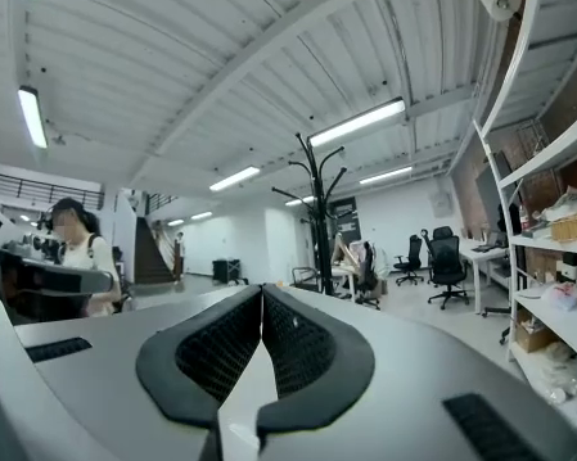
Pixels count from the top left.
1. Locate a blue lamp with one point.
I can't find the blue lamp in this picture.
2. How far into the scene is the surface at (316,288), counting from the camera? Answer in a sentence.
The photo places the surface at (316,288) at a depth of 364cm.
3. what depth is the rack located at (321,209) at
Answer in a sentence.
Looking through the camera, the rack located at (321,209) is about 85cm away.
